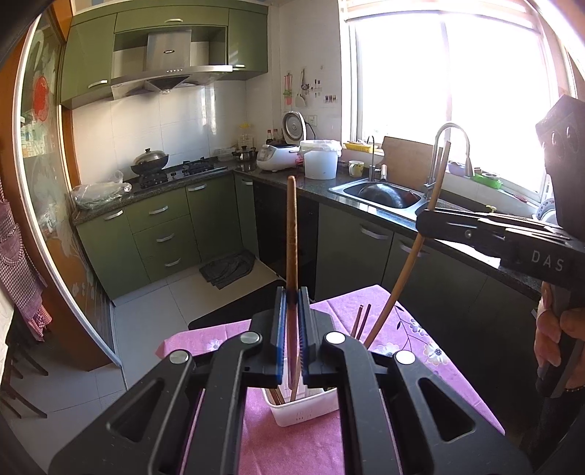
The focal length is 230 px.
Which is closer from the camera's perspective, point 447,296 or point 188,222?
point 447,296

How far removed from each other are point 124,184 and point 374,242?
1.616 meters

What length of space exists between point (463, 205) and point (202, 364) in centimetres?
128.8

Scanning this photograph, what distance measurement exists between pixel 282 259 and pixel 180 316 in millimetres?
826

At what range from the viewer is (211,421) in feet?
0.133

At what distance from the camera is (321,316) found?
95 millimetres

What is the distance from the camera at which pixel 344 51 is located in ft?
3.698

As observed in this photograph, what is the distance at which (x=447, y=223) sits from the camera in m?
0.113

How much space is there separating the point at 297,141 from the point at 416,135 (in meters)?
0.827

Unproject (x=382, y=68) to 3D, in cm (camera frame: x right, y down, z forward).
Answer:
(62.3, -115.5, 109.4)

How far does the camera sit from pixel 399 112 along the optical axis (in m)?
1.166

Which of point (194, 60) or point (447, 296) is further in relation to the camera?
point (194, 60)

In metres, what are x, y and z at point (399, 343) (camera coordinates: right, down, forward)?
(0.243, 0.232, 0.421)

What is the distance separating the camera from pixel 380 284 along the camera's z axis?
3.014ft

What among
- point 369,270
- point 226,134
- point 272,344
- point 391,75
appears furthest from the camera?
point 226,134

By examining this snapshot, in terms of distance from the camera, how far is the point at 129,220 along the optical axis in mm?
1237

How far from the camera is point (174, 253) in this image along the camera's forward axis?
1.579m
